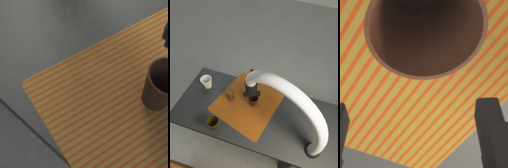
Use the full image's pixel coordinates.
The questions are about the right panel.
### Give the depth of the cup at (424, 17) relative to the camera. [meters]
approximately 0.242 metres

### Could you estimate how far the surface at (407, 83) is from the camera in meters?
approximately 0.315 metres

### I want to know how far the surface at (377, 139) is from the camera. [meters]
approximately 0.369 metres

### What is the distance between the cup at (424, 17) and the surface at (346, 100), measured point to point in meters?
approximately 0.141 metres

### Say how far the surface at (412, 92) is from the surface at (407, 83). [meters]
approximately 0.015 metres

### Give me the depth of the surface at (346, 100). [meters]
approximately 0.323 metres

